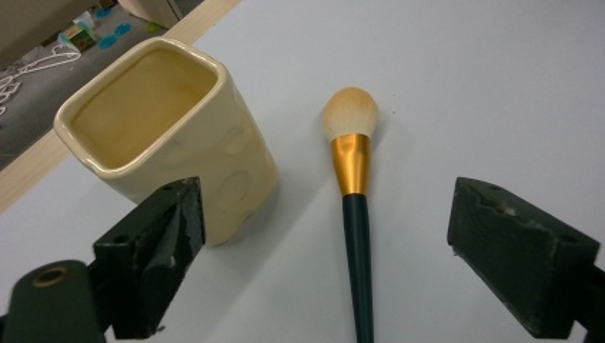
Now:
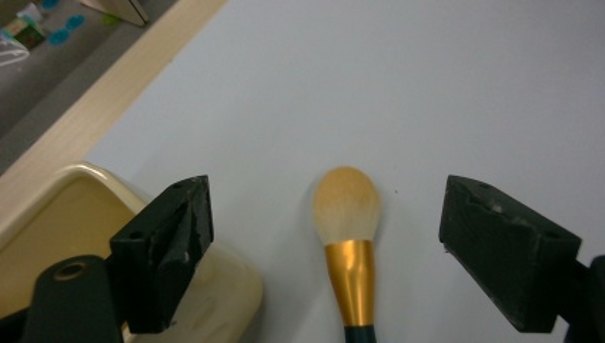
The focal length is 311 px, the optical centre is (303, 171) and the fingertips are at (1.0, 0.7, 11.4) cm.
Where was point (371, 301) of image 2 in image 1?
[366, 178]
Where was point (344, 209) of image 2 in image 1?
[348, 110]
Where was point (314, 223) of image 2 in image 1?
[324, 128]
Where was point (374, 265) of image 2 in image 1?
[371, 156]
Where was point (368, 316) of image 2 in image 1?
[362, 187]
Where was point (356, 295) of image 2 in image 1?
[353, 171]
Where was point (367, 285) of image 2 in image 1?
[363, 166]
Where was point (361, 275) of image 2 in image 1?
[358, 158]
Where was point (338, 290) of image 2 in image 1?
[339, 171]
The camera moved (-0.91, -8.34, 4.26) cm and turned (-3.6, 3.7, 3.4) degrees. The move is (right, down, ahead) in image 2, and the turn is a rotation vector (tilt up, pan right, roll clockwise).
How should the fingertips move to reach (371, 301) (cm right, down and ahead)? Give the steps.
Same point in image 1: (366, 178)
Lens distortion: small
Without the rotation = (366, 178) rotated by (3.6, -3.7, -3.4) degrees = (345, 155)
Parallax in y = 155 − 301 = -146 px
Pixels from centre = 155 − 171 = -16 px
Depth = (focal length × move down − pixels from centre × move ahead) ÷ parallax = (311 × (-8.34) − (-16) × 4.26) ÷ (-146) = (-2593.74 − (-68.16)) ÷ (-146) = -2525.58 ÷ (-146) = 17.3 cm
Right of the camera = (x − centre x) × depth ÷ focal length = (371 − 303) × 17.3 ÷ 311 = 3.8 cm
Down from the camera = (y − centre y) × depth ÷ focal length = (301 − 171) × 17.3 ÷ 311 = 7.2 cm
Offset = (right, down, depth) − fingertips = (3.8, 7.2, 17.3) − (1.0, 0.7, 11.4) = (2.8, 6.5, 5.9) cm
Would closing now pinch that exact spot? no
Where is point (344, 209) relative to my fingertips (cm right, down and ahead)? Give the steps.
Same point in image 1: (348, 110)
Lens distortion: small
Without the rotation = (348, 110) rotated by (3.6, -3.7, -3.4) degrees = (324, 88)
Parallax in y = 88 − 209 = -121 px
Pixels from centre = 88 − 171 = -83 px
Depth = (focal length × move down − pixels from centre × move ahead) ÷ parallax = (311 × (-8.34) − (-83) × 4.26) ÷ (-121) = (-2593.74 − (-353.58)) ÷ (-121) = -2240.16 ÷ (-121) = 18.5 cm
Right of the camera = (x − centre x) × depth ÷ focal length = (344 − 303) × 18.5 ÷ 311 = 2.4 cm
Down from the camera = (y − centre y) × depth ÷ focal length = (209 − 171) × 18.5 ÷ 311 = 2.3 cm
Offset = (right, down, depth) − fingertips = (2.4, 2.3, 18.5) − (1.0, 0.7, 11.4) = (1.4, 1.6, 7.1) cm
Would closing now pinch that exact spot? no
